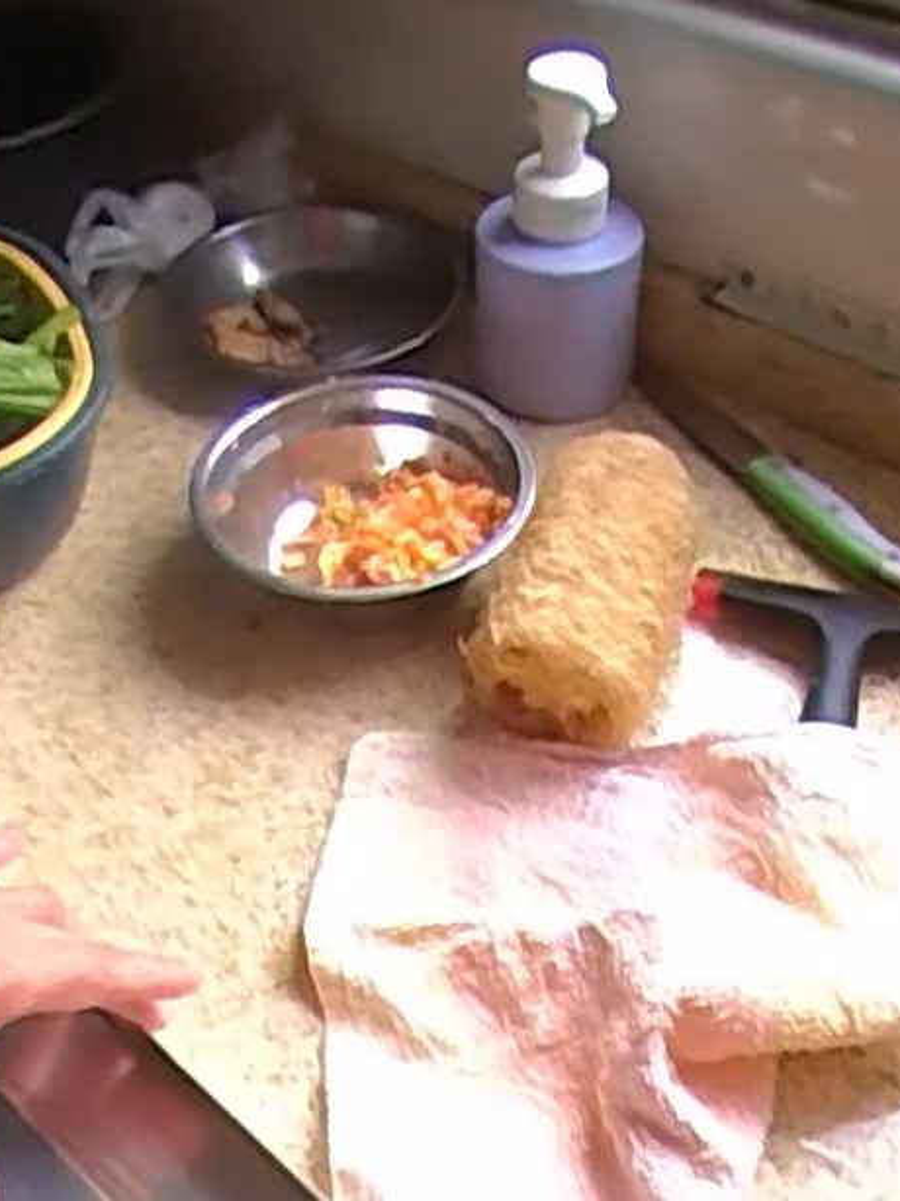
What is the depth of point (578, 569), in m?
0.582
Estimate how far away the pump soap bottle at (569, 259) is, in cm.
70.7
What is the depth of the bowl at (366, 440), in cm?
67.2
